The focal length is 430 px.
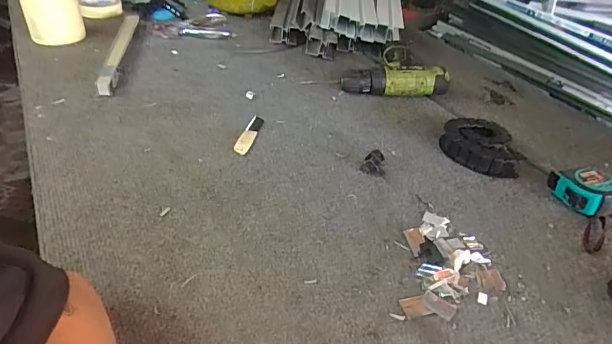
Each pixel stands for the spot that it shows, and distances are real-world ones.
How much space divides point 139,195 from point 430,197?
34.9 cm

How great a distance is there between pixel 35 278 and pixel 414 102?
0.614 m

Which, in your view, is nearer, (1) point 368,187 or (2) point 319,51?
(1) point 368,187

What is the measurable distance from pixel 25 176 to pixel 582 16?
8.128 feet

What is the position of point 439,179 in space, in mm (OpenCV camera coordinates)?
(176, 10, 562)

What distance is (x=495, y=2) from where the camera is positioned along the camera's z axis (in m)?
2.044

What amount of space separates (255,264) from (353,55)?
0.577m

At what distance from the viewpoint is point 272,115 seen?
2.165ft

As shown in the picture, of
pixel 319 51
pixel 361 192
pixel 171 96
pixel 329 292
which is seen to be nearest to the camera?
pixel 329 292

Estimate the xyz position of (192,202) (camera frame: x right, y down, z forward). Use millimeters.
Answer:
(-131, 35, 490)

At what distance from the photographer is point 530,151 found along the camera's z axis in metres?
0.657

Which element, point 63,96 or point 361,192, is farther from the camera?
point 63,96

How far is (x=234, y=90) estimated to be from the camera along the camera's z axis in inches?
27.34

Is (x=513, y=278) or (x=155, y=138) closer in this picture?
(x=513, y=278)

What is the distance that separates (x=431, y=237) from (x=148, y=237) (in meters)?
0.302

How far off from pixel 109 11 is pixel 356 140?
0.602 m

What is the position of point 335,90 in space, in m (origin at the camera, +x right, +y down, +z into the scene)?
(0.050, -0.139, 0.729)

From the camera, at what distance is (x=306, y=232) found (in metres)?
0.466

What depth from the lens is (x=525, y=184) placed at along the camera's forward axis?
1.883 feet

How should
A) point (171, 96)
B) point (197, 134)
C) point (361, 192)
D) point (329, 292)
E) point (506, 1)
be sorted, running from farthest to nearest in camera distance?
1. point (506, 1)
2. point (171, 96)
3. point (197, 134)
4. point (361, 192)
5. point (329, 292)

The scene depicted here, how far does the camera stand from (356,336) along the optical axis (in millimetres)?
373

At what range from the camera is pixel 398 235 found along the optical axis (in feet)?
1.557

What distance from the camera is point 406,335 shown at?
0.378m
